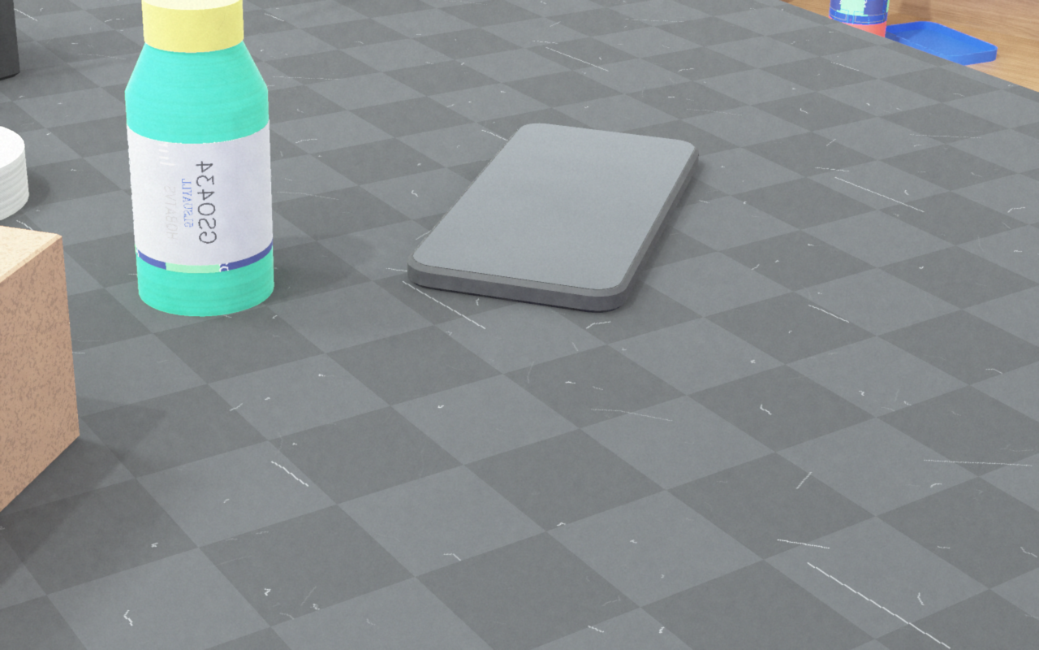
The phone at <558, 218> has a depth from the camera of 61.2 centimetres.
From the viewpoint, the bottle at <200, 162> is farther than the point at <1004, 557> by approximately 8.8 centimetres.
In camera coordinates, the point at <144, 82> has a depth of 52.6 centimetres.
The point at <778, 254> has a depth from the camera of 61.1 centimetres.
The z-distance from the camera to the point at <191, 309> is 55.0 centimetres.
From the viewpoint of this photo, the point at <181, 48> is 52.0 centimetres away.
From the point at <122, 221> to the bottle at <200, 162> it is 10.1 centimetres.
